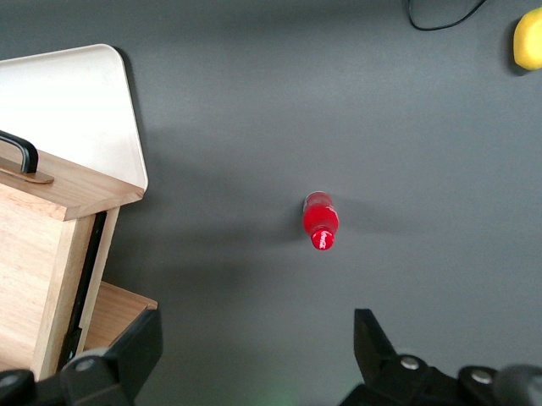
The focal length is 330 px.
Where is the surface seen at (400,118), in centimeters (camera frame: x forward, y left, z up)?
(54.2, -20.9, 14.1)

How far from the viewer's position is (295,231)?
600 millimetres

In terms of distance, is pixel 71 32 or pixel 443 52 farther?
pixel 71 32

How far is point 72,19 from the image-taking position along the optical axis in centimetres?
54.9

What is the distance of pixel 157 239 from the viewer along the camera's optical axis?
627mm

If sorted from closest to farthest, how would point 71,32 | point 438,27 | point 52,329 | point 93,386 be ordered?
point 93,386 < point 52,329 < point 438,27 < point 71,32

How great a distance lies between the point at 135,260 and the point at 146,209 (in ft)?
0.357

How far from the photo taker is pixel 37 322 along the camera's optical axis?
442 mm

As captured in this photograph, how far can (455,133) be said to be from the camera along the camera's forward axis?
1.772ft

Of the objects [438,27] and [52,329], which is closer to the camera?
[52,329]

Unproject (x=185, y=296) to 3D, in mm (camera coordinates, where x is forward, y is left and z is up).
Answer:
(649, 178, -186)

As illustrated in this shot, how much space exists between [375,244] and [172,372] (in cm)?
50.5

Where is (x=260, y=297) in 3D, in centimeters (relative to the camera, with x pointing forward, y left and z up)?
(63.6, 2.9, -18.4)

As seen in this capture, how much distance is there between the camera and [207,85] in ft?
1.823

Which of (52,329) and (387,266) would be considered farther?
(387,266)

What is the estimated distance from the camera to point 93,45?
550mm

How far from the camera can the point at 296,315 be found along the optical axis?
25.14 inches

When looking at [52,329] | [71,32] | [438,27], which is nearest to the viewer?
[52,329]

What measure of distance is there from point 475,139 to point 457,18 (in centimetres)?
19.2

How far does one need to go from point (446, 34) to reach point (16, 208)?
2.183 feet

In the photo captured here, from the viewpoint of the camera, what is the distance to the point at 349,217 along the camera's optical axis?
23.08 inches

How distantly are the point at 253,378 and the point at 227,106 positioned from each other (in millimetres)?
549

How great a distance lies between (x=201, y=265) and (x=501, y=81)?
0.605 m
